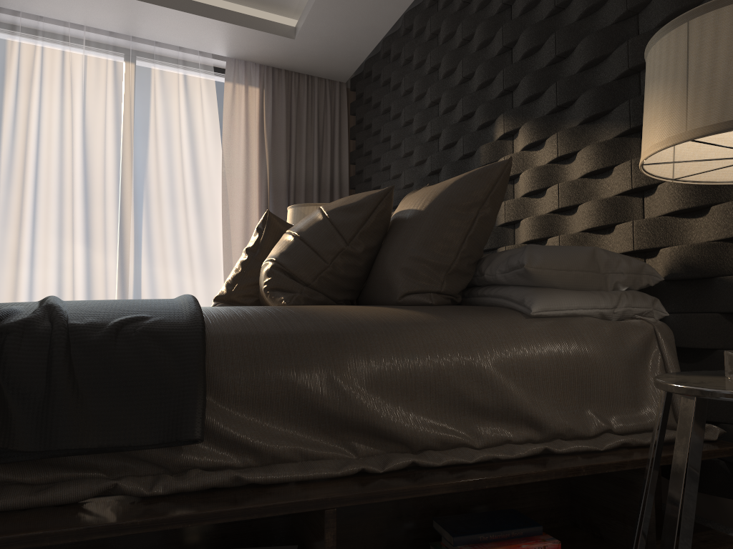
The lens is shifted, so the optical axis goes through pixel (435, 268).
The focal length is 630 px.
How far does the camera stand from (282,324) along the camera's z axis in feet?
4.63

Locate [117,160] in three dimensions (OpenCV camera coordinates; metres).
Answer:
(-2.14, -0.73, 4.23)

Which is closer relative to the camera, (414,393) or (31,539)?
(31,539)

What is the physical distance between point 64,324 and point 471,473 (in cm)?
85

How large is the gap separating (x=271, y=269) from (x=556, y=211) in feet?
3.66

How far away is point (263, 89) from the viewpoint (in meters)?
4.76

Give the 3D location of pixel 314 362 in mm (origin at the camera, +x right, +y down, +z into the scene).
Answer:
(-259, 201, 1345)

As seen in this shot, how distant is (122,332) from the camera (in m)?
1.22

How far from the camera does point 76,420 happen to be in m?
1.10

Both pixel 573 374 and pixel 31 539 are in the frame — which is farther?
pixel 573 374

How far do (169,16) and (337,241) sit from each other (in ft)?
9.29

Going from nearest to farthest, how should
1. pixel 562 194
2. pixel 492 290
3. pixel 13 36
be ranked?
pixel 492 290, pixel 562 194, pixel 13 36

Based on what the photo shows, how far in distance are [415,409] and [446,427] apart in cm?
9

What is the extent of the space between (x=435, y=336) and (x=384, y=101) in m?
3.09

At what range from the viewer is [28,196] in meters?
3.96

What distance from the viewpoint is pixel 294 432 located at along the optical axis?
4.33 ft

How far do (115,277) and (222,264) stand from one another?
0.70m

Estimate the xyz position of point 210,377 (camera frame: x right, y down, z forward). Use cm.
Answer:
(-45, 22, 126)

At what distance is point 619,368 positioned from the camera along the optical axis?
165 cm

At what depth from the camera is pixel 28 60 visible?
12.9 ft

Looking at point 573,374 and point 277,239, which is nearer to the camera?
point 573,374

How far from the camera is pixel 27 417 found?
109 cm

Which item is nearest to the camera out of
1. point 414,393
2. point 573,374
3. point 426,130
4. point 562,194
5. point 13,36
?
point 414,393
